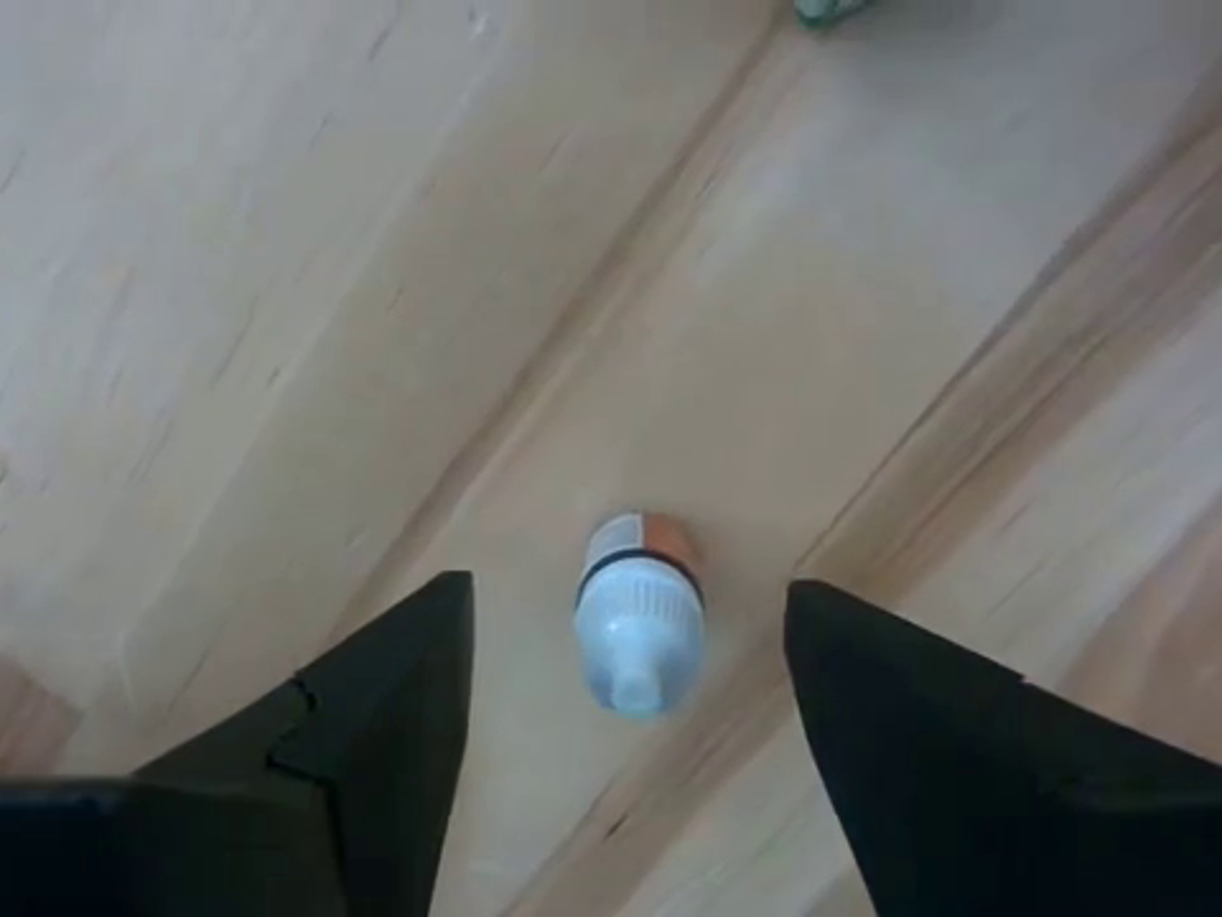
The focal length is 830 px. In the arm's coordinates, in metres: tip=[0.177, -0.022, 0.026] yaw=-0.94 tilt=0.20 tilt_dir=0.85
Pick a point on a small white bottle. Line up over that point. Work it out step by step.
Small white bottle: at (637, 612)
Going straight down, the gripper lands at: (632, 603)
Gap right in the picture ≈ 0.001 m
Gap up in the picture ≈ -0.002 m
Picture right, in the arm's axes = (cos(yaw), sin(yaw)) = (cos(-0.94), sin(-0.94)) = (0.590, -0.808)
Picture up, in the arm's axes = (-sin(yaw), cos(yaw)) = (0.808, 0.590)
Move = gap right × picture right + gap up × picture up = 0.001 × (0.590, -0.808) + (-0.002) × (0.808, 0.590) = (-0.001, -0.002) m
Goal = tip + move = (0.177, -0.022) + (-0.001, -0.002) = (0.176, -0.024) m
Distance to move = √((-0.001)² + (-0.002)²) = 0.002 m
Lined up before the move (within 0.02 m)? 0.002 < 0.02, so yes
